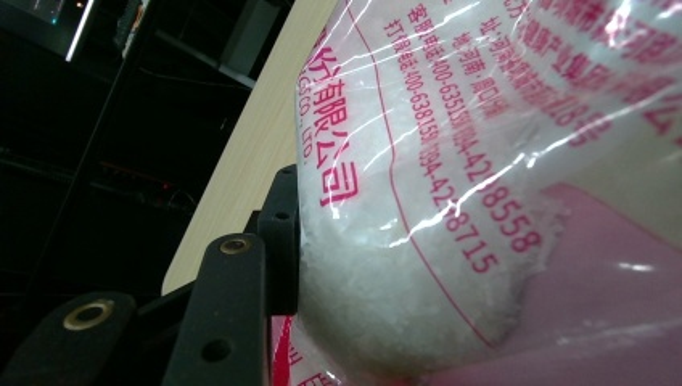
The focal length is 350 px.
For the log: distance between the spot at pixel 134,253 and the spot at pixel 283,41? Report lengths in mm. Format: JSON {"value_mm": 1299}
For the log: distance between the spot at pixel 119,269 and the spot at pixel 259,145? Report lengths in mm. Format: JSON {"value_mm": 1278}
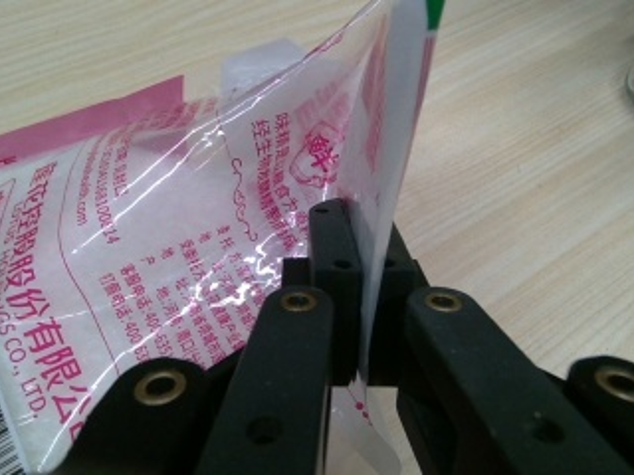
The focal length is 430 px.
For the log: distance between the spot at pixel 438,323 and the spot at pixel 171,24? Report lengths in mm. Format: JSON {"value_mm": 202}
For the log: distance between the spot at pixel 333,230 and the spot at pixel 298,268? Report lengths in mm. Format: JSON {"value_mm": 11}
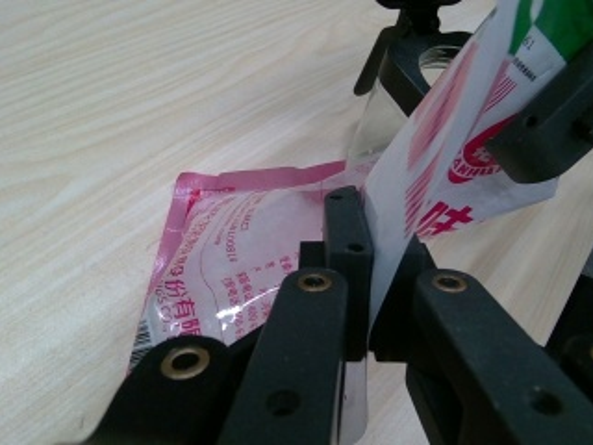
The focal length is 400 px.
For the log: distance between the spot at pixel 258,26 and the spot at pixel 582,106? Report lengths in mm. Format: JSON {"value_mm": 279}
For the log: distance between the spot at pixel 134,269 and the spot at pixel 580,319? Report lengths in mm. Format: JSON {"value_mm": 332}
